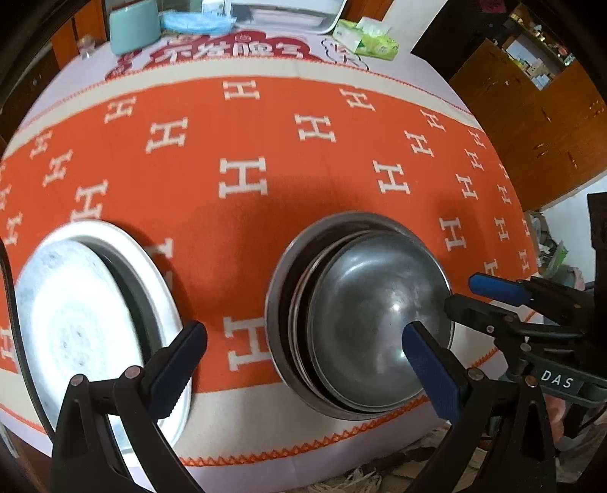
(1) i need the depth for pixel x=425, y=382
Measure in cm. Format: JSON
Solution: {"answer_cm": 7.8}
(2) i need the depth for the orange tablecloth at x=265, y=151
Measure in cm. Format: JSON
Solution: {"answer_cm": 22.4}
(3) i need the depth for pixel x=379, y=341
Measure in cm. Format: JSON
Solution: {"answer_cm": 13.4}
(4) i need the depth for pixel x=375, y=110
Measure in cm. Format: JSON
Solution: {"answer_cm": 29.6}
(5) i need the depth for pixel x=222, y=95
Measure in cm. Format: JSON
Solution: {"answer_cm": 23.5}
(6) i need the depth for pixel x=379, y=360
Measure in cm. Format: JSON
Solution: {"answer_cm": 13.0}
